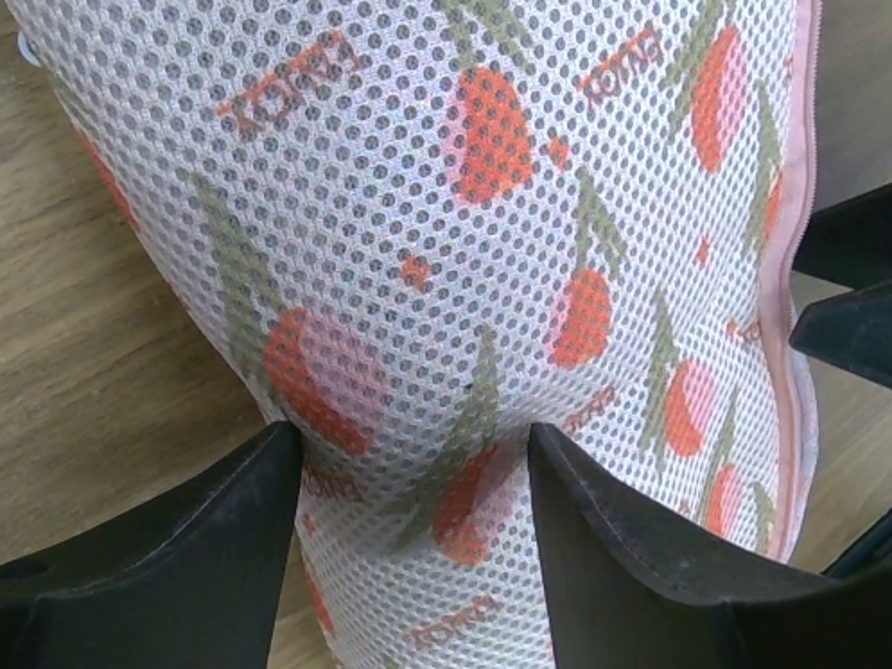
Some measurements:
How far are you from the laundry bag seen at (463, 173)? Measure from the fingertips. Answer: ~5.8 cm.
